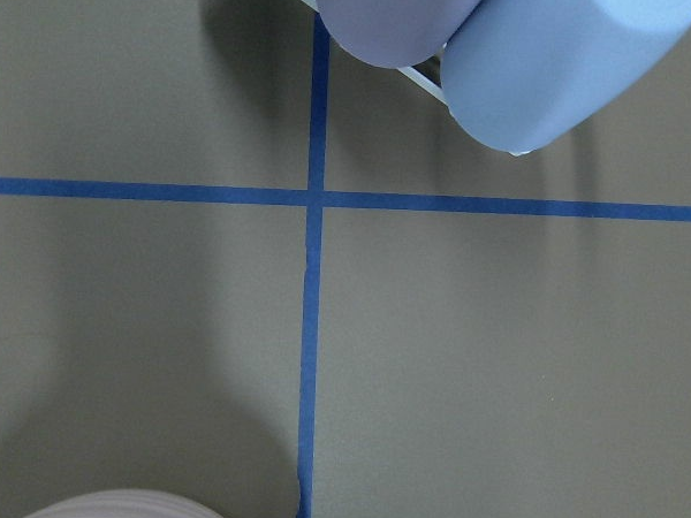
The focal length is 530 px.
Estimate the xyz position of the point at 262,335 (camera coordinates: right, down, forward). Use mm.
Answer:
(-53, 49, 338)

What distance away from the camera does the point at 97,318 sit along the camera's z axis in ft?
1.083

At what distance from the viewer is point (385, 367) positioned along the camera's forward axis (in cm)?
34.5

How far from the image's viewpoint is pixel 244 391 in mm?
340

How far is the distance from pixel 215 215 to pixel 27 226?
0.112m

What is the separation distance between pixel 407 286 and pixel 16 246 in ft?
0.787

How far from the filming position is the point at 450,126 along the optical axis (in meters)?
0.336

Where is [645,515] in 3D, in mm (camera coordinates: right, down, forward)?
(208, 178, 364)

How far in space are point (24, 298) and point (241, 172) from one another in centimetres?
15.2

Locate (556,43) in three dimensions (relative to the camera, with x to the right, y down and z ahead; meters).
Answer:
(0.079, -0.081, 0.199)

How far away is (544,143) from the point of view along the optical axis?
0.869 ft

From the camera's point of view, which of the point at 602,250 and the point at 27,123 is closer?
the point at 27,123

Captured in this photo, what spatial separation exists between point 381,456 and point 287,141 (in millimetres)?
212

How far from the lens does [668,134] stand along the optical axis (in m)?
0.345

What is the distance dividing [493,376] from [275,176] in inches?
7.56

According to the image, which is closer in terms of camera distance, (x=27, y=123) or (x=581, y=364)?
(x=27, y=123)

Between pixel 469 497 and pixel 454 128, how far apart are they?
0.801 ft

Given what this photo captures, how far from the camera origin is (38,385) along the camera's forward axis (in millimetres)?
331

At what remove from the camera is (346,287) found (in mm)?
339

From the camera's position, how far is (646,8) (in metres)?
0.180
